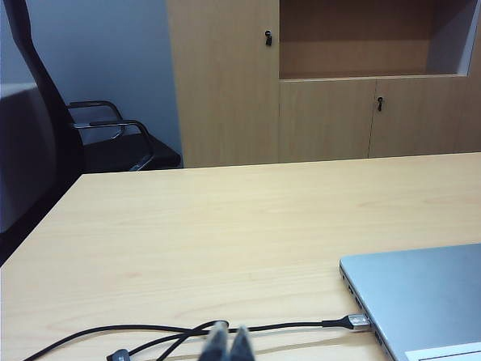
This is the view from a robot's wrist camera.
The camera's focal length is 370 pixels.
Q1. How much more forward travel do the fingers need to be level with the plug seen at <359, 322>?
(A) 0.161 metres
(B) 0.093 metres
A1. A

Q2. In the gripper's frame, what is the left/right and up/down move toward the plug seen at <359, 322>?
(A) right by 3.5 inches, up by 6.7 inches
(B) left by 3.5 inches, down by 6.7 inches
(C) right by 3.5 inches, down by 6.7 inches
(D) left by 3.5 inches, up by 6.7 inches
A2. C

